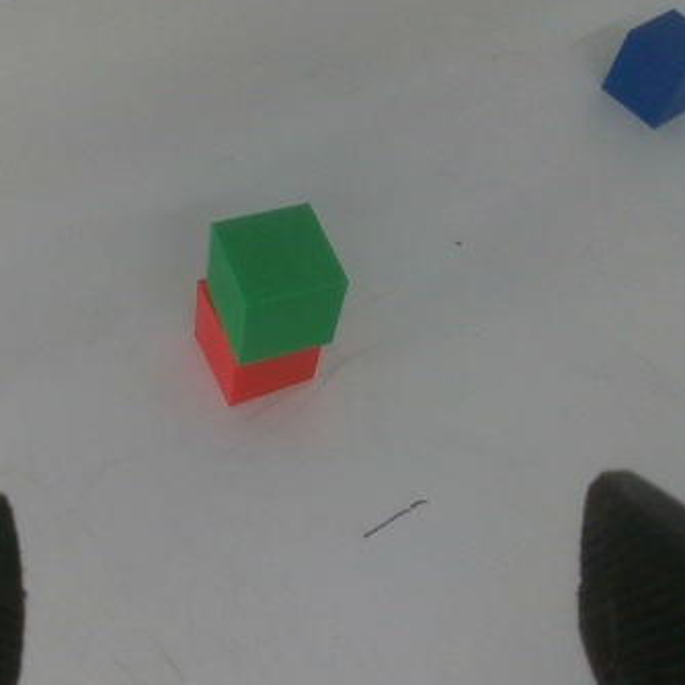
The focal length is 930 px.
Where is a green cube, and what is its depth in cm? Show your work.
Pixel: (275, 277)
Endpoints: (259, 213), (295, 350)
Size in the image = √((295 − 259)² + (350 − 213)²) = 142 px
Actual size ≈ 6.9 cm
Distance from the camera = focal length × actual size / size in the image = 930 × 6.9 / 142 = 45.2 cm
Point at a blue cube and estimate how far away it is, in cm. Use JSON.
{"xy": [669, 58], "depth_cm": 62.7}
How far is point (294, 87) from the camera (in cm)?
68.4
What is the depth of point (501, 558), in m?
0.46
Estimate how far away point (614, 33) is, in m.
0.74
